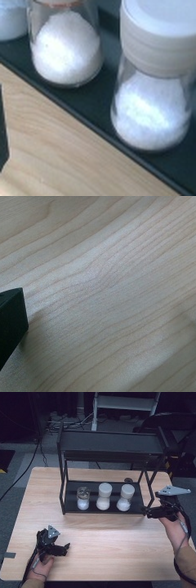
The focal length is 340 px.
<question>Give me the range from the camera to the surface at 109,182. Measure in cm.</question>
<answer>29.2 cm</answer>
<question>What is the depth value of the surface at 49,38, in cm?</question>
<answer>28.6 cm</answer>
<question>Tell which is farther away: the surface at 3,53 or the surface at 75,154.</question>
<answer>The surface at 3,53</answer>
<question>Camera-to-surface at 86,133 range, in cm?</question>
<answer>31.9 cm</answer>
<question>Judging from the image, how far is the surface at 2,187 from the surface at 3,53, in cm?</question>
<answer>13.7 cm</answer>
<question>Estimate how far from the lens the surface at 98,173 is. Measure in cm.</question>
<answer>29.7 cm</answer>
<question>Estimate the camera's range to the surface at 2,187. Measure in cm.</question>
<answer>29.2 cm</answer>
